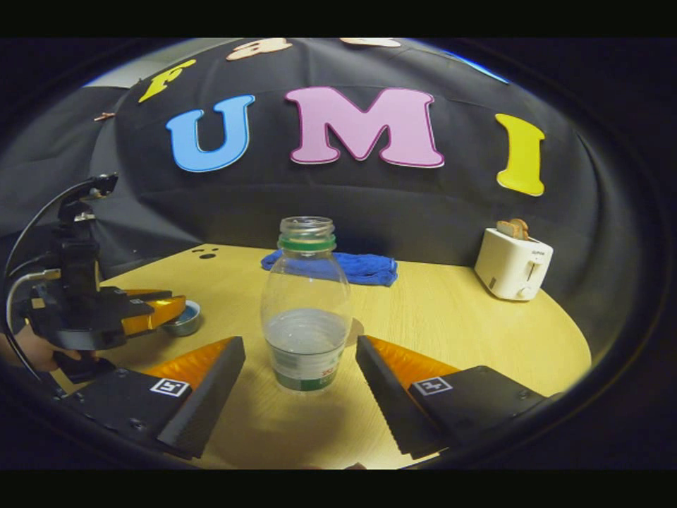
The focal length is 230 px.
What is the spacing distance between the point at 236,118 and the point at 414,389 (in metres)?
0.661

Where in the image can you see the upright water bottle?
[306, 303]

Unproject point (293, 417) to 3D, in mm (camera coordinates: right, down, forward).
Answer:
(-33, 170, 151)

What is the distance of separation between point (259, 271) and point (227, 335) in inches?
9.39

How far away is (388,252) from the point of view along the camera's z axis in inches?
22.24

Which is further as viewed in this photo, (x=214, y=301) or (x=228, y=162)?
(x=228, y=162)

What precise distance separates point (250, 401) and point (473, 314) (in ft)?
1.216

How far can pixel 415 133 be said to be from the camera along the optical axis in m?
0.412

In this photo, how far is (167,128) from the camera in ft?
1.450

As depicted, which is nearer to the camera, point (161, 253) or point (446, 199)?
point (446, 199)

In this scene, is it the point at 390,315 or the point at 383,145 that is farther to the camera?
the point at 383,145

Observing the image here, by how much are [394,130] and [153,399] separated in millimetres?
565

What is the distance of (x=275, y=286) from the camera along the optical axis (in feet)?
0.441

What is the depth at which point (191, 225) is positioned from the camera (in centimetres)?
59.5

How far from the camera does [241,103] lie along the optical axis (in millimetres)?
422

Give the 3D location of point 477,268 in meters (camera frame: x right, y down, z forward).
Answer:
(0.361, 0.038, 0.496)

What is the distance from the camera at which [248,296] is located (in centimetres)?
37.0

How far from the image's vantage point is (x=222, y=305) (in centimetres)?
33.3
